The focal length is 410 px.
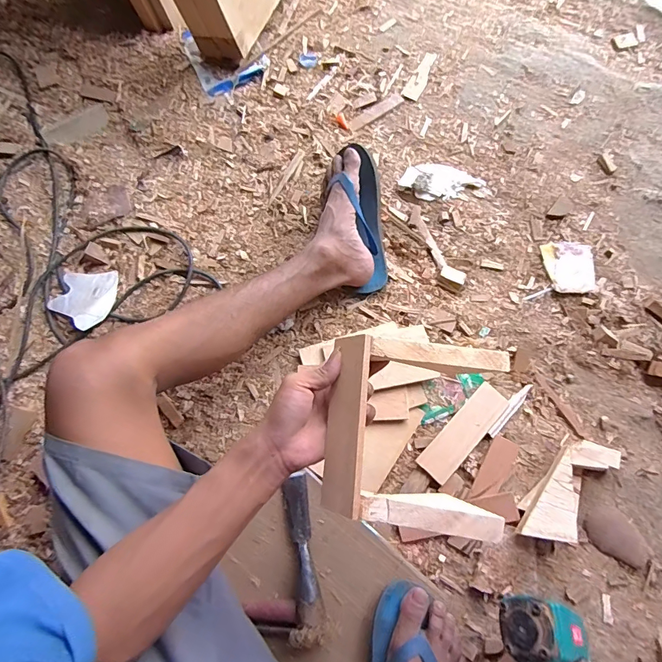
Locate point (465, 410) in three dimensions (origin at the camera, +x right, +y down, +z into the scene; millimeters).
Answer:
(204, 121, 615)

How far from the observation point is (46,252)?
78.0cm

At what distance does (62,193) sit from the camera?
80.7 cm

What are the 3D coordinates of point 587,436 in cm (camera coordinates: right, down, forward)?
(39.1, 16.0, 61.7)

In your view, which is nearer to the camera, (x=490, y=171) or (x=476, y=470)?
(x=476, y=470)

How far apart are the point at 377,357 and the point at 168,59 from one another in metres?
0.895

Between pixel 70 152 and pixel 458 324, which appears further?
pixel 70 152

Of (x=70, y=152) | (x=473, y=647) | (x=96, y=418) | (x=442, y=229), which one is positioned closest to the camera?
(x=96, y=418)

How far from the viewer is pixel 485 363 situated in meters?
0.402

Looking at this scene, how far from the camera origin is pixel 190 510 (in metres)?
0.357

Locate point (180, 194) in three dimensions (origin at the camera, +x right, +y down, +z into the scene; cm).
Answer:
(-29.2, -26.5, 78.8)

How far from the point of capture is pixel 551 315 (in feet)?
2.229

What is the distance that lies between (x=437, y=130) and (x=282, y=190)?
0.336m

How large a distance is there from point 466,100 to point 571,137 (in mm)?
214

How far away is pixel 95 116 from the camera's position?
0.870 metres

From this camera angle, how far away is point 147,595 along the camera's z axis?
1.067 feet

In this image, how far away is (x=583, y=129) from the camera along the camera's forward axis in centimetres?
78.3

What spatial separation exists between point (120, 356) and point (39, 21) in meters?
0.927

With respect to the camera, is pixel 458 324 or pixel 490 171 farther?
pixel 490 171

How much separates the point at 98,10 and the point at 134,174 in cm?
47.3

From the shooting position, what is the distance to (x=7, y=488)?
64.3cm

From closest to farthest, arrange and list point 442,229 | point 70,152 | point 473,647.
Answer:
point 473,647 < point 442,229 < point 70,152

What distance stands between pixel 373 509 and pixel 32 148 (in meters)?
0.971
